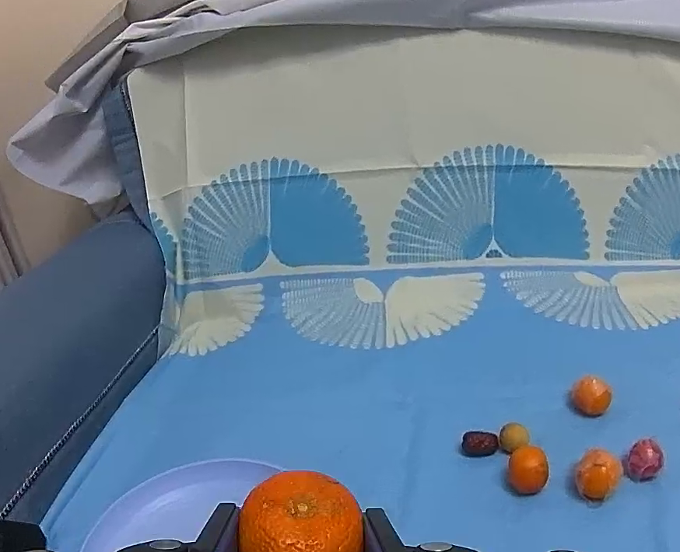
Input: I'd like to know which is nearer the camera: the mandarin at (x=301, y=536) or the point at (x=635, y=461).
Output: The mandarin at (x=301, y=536).
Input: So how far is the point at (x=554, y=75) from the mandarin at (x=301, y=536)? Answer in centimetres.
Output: About 75.1 centimetres.
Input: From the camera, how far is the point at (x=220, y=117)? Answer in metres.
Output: About 0.805 metres.
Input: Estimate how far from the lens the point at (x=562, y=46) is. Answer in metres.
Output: About 0.707 metres.
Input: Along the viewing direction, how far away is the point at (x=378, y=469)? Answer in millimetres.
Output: About 487 millimetres.
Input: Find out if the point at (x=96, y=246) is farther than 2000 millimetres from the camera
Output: No.
